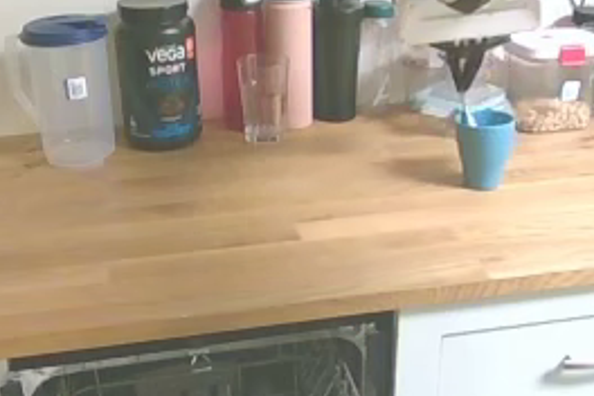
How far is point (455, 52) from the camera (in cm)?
121.7
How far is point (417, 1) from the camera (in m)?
1.143
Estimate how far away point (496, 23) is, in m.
1.178
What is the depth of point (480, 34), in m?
1.190
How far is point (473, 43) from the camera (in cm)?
120.8
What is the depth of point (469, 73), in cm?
124.5
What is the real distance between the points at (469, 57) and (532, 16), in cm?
9.8
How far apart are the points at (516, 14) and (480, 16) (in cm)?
4.8
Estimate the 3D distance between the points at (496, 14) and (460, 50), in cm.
7.0
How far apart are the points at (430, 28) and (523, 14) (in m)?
0.122
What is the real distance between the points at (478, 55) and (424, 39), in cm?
8.9
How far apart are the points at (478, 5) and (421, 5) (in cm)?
17.7
